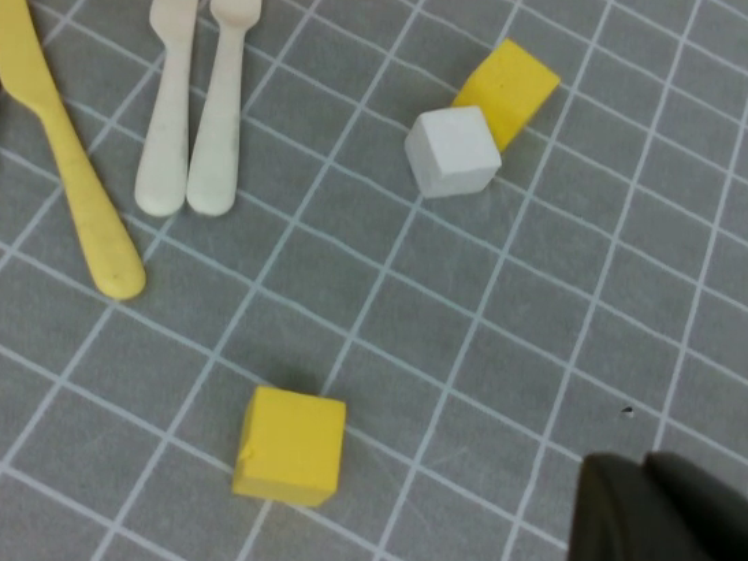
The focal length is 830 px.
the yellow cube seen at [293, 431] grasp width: 4cm.
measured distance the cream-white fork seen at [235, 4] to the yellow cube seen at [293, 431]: 24cm.
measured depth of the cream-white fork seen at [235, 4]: 44cm.
